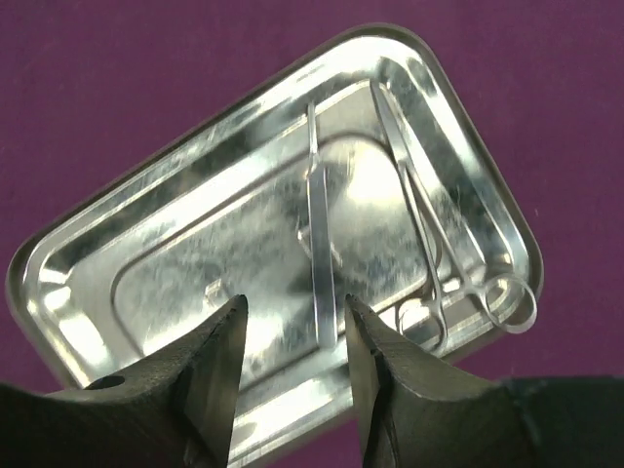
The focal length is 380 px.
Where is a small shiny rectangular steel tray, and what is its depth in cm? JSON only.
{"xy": [205, 226], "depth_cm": 19.9}
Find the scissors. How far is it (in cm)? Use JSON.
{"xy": [473, 290], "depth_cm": 19.6}
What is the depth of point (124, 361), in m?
0.210
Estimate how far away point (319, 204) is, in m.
0.195
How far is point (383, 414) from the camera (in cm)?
7.1
